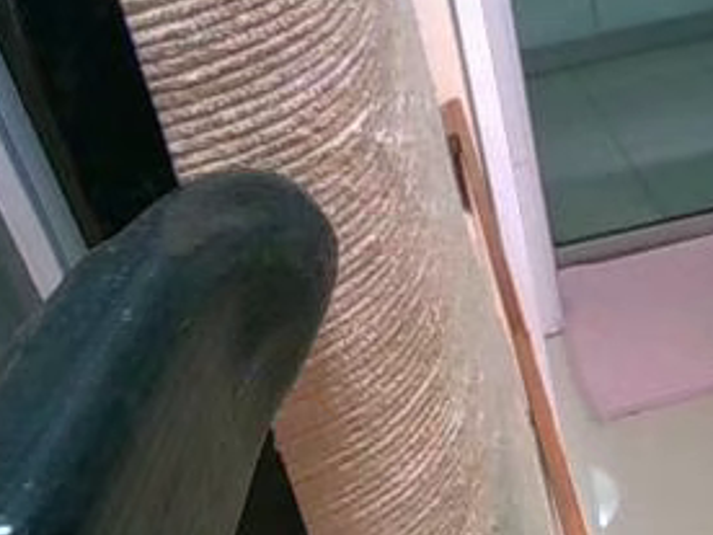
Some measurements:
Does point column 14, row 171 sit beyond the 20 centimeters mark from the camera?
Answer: Nope.
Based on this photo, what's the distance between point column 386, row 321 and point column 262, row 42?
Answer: ~3.8 centimeters.
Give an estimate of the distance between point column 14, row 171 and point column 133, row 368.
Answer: ~4.9 centimeters.
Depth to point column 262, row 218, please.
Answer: ~9.4 centimeters.
